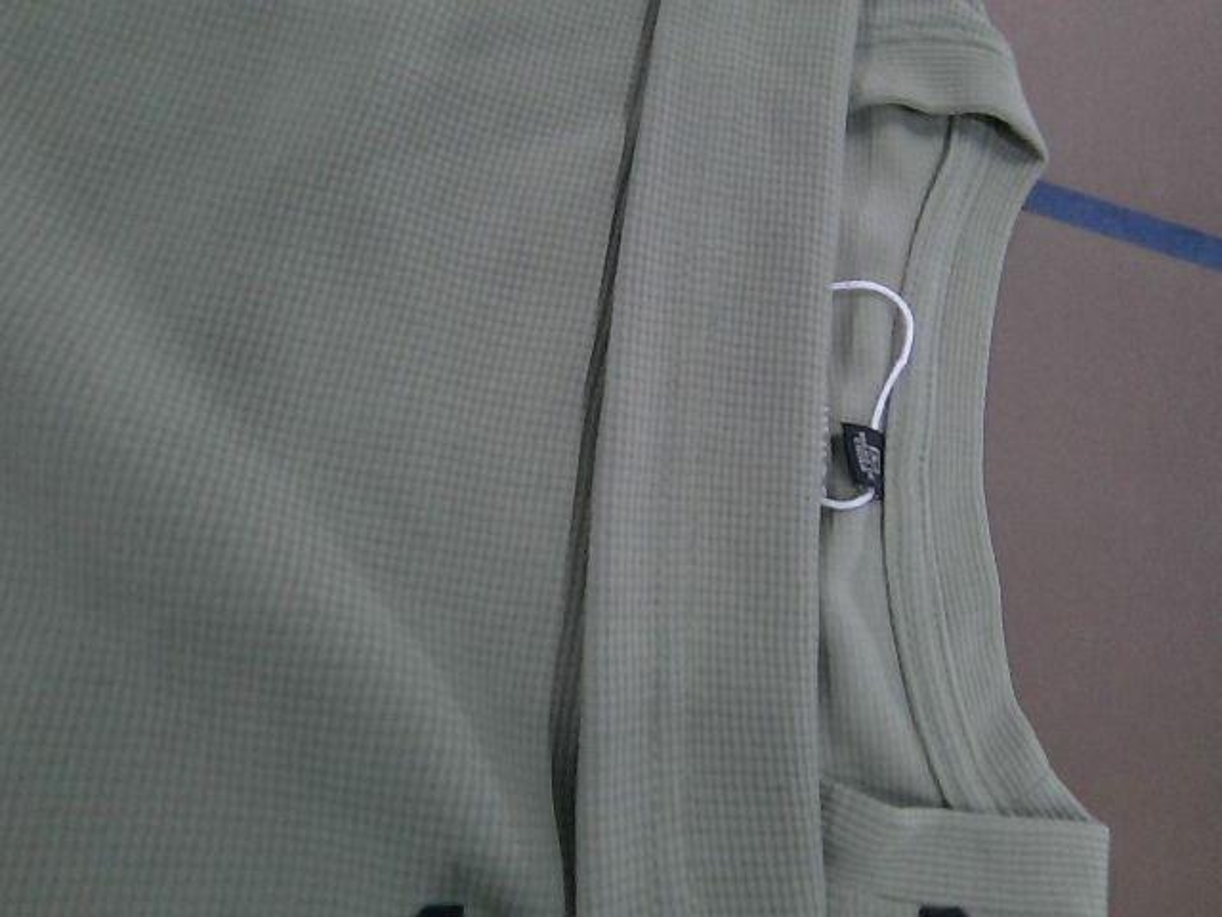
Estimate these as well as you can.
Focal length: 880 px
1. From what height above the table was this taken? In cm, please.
16.7 cm
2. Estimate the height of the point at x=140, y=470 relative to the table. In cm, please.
0.0 cm
